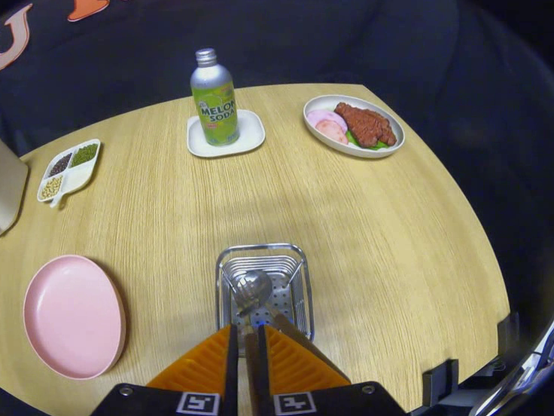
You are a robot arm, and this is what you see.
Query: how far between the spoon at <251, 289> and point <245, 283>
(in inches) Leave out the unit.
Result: 0.4
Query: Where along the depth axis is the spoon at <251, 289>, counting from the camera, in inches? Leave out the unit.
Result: 10.1
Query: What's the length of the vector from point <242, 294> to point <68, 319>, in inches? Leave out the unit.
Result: 10.6
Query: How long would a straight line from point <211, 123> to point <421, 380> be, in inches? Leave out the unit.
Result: 21.0
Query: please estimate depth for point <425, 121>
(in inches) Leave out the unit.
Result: 30.3
